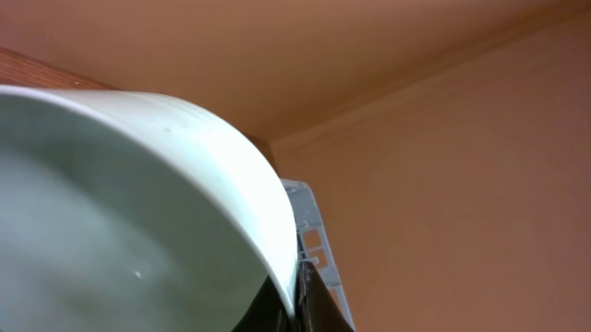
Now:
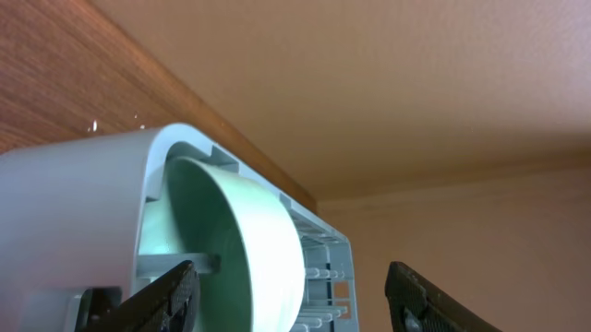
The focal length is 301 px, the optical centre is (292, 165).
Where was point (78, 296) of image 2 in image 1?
moved
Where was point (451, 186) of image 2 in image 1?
[407, 91]
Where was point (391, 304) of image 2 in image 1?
on the gripper
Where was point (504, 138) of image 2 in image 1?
[451, 16]
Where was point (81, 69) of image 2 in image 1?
out of view
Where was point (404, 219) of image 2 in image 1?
[367, 140]
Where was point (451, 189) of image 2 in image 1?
[408, 94]
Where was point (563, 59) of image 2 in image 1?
out of view
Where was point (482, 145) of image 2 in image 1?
[427, 31]
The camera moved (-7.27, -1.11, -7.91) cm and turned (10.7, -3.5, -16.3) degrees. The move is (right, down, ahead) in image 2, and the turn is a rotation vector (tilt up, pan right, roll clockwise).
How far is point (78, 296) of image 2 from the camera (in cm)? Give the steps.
In image 1: it moved, so can't triangulate
Depth ≈ 10.3 cm
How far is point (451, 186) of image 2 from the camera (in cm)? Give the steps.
In image 1: (407, 91)
Lens distortion: small
Without the rotation = (407, 91) rotated by (-10.7, 3.5, 16.3) degrees = (435, 185)
Disparity in x = 435 - 451 = -16 px
Pixels from centre = 435 - 292 = 143 px
Depth = (focal length · move right - pixels from centre · move ahead) / disparity = (301 · (-7.27) - 143 · (-7.91)) / (-16) = (-2188.27 - (-1131.13)) / (-16) = -1057.14 / (-16) = 66.1 cm
